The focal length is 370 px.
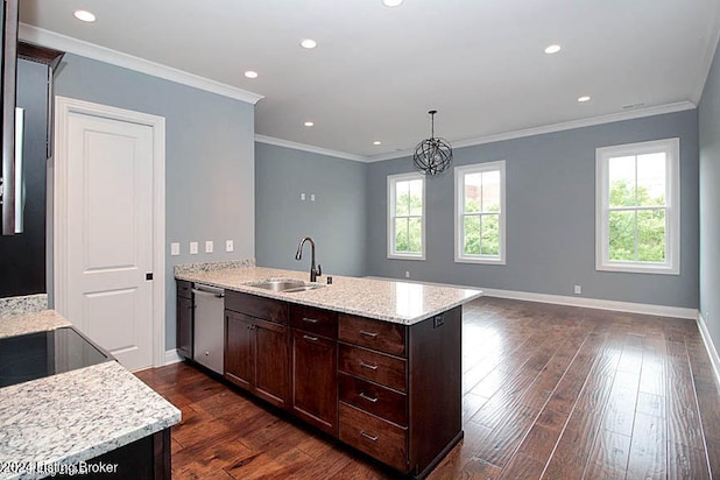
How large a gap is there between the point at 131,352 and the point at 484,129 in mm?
5701

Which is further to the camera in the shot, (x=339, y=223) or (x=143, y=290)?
(x=339, y=223)

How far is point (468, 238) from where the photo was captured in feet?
23.2

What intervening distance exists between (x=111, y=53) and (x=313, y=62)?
1710 mm

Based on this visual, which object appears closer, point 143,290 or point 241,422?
point 241,422

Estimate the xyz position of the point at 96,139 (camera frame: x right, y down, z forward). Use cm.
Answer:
(-222, -85, 314)

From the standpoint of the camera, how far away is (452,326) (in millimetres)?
2203

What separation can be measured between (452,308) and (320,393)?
3.03 ft

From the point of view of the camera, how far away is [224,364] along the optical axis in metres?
2.98

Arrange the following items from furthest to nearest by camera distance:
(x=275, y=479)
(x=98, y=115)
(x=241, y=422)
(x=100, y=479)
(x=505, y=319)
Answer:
(x=505, y=319) → (x=98, y=115) → (x=241, y=422) → (x=275, y=479) → (x=100, y=479)

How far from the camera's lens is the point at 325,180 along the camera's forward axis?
761 centimetres

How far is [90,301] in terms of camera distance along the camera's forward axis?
3.13 metres

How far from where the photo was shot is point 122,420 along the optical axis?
86 centimetres

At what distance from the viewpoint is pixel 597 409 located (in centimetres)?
260

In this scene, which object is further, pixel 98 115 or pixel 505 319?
pixel 505 319

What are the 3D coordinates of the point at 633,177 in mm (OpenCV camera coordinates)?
(3942, -900, 5363)

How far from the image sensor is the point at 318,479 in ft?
6.25

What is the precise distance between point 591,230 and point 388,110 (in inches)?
141

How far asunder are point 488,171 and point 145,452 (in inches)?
267

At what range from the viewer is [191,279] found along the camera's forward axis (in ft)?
11.0

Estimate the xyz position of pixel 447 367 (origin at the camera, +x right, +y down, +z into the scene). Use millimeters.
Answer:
(507, 735, 2144)

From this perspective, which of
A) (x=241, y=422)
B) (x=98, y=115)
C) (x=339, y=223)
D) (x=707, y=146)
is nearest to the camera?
(x=241, y=422)

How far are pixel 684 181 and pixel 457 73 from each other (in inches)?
141
